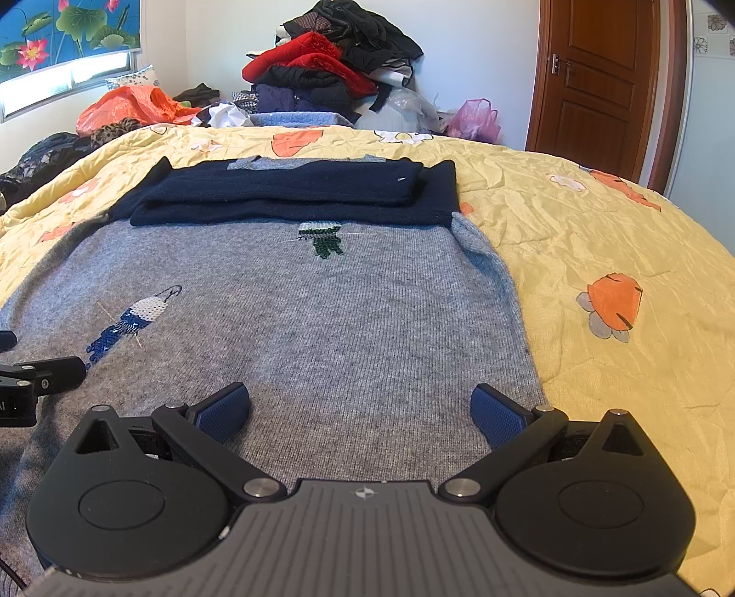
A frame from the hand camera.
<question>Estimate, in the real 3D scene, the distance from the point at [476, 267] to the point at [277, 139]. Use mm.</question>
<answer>Approximately 479 millimetres</answer>
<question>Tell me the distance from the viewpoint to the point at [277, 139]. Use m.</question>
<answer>Approximately 0.54 metres</answer>
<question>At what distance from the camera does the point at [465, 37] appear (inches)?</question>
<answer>Approximately 62 inches</answer>
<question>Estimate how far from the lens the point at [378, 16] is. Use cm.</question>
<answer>Approximately 152 centimetres</answer>
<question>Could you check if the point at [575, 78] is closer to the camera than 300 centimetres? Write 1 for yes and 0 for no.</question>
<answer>1</answer>
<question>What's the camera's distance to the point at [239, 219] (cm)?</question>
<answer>Approximately 28 centimetres</answer>
